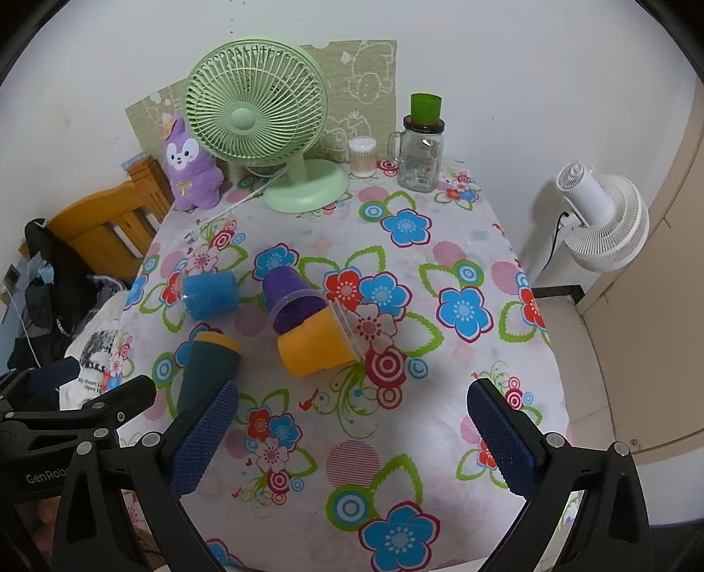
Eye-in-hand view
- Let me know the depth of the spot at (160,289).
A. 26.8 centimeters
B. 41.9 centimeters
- B
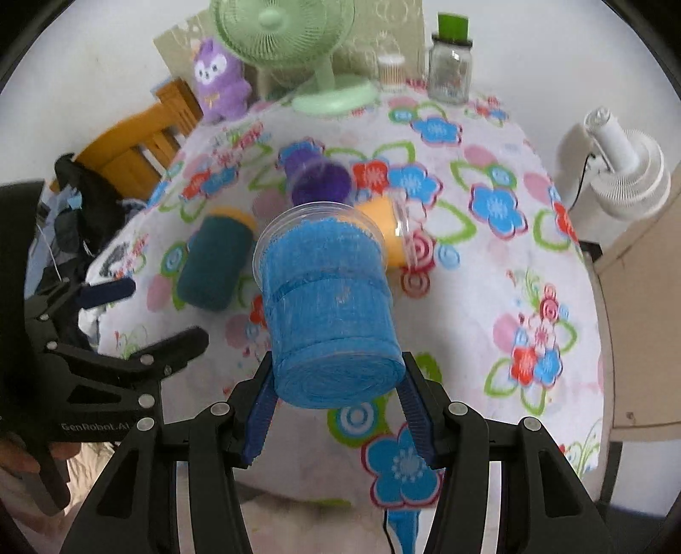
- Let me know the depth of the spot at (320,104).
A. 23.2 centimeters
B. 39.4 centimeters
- B
